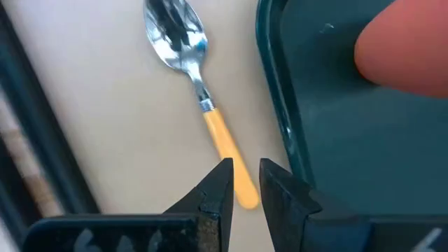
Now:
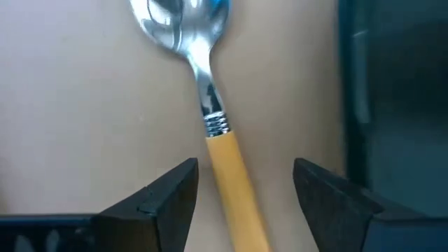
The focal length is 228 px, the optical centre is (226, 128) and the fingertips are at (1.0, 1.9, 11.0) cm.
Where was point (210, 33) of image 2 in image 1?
[200, 60]
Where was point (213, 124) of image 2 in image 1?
[205, 105]
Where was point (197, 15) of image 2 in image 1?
[190, 50]
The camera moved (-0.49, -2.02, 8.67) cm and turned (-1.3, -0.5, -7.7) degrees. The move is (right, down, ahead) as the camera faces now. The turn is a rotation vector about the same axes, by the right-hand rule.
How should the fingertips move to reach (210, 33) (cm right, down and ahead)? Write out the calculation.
Same point in image 1: (200, 60)
Lens distortion: small
Corrected for the turn = (200, 60) rotated by (1.3, 0.5, 7.7) degrees = (212, 52)
Disparity in y = 52 - 33 = 19 px
Pixels from centre = 52 - 128 = -76 px
Depth = (focal length * move down - pixels from centre * move ahead) / disparity = (228 * (-2.02) - (-76) * 8.67) / 19 = (-460.56 - (-658.92)) / 19 = 198.36 / 19 = 10.4 cm
Right of the camera = (x - centre x) * depth / focal length = (210 - 226) * 10.4 / 228 = -0.7 cm
Down from the camera = (y - centre y) * depth / focal length = (33 - 128) * 10.4 / 228 = -4.3 cm
Offset = (right, down, depth) - fingertips = (-0.7, -4.3, 10.4) - (1.0, 1.9, 11.0) = (-1.7, -6.2, -0.6) cm
Between the fingers? no
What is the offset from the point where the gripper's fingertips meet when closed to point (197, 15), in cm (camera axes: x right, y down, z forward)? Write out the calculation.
Same point in image 1: (190, 50)
Lens distortion: small, but the shift is too small to rely on once the turn is undone
Depth ≈ 11.1 cm
Right of the camera = (x - centre x) * depth / focal length = (197 - 226) * 11.1 / 228 = -1.4 cm
Down from the camera = (y - centre y) * depth / focal length = (15 - 128) * 11.1 / 228 = -5.5 cm
Offset = (right, down, depth) - fingertips = (-1.4, -5.5, 11.1) - (1.0, 1.9, 11.0) = (-2.4, -7.4, 0.1) cm
Between the fingers? no
